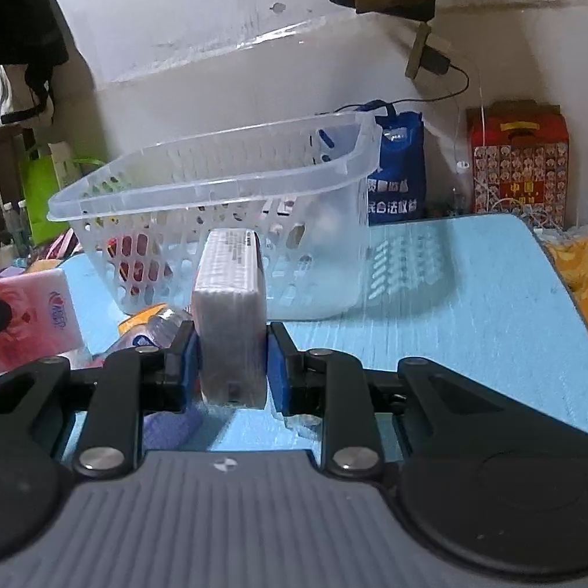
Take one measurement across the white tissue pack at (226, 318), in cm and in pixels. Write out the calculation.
Actual size ≈ 2.1 cm
Opposite edges: (193, 318), (266, 318)
Size in the image = 266 - 193 = 73 px
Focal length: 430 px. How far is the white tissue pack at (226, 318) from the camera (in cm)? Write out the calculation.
Depth = focal length × actual size / size in the image = 430 × 2.1 / 73 = 12.4 cm
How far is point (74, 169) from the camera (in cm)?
133.7
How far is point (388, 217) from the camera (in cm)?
94.9
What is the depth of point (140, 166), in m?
0.498
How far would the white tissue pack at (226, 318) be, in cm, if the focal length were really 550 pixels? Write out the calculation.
Depth = focal length × actual size / size in the image = 550 × 2.1 / 73 = 15.8 cm
